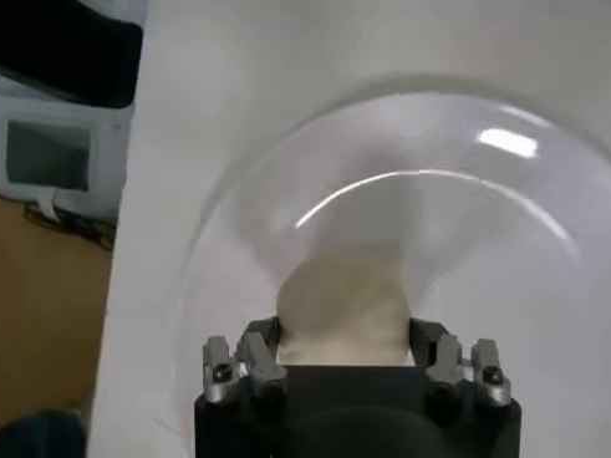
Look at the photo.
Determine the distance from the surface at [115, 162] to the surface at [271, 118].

~0.629 m

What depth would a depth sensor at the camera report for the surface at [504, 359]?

~0.260 m

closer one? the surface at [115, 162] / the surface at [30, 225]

the surface at [115, 162]

